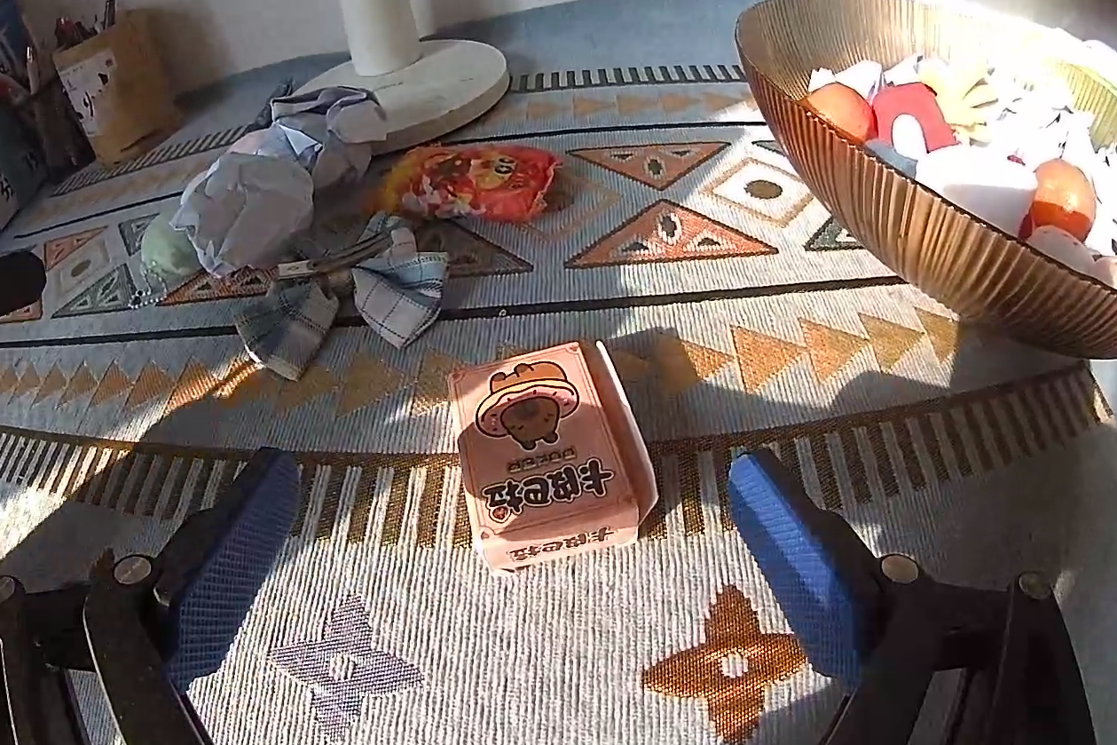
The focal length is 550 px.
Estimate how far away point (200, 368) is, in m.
0.20
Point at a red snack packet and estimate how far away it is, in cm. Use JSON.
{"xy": [485, 180], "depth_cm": 22.7}
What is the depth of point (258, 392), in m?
0.19
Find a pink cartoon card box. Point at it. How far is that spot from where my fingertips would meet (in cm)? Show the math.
Where the fingertips would meet: at (514, 450), depth ≈ 12.9 cm
Pink cartoon card box: at (559, 477), depth ≈ 13.0 cm
Forward = object depth − fingertip depth = 13.0 − 12.9 = 0.1 cm
Right of the fingertips ≈ 1.1 cm
Down from the fingertips ≈ 0.7 cm
Total distance = √(forward² + right² + down²) = √(0.1² + 1.1² + 0.7²) = 1.3 cm
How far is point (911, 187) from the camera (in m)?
0.11
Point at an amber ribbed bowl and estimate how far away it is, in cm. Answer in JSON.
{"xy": [948, 252], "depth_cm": 11.5}
